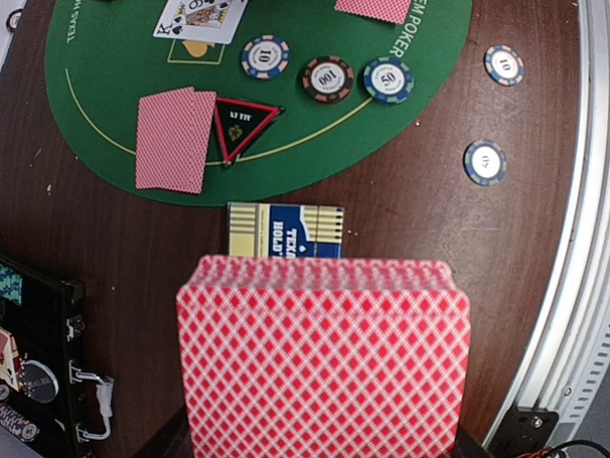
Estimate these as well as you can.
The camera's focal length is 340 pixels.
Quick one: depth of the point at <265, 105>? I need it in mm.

264 mm

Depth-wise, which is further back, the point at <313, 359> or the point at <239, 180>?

the point at <239, 180>

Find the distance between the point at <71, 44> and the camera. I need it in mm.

290 mm

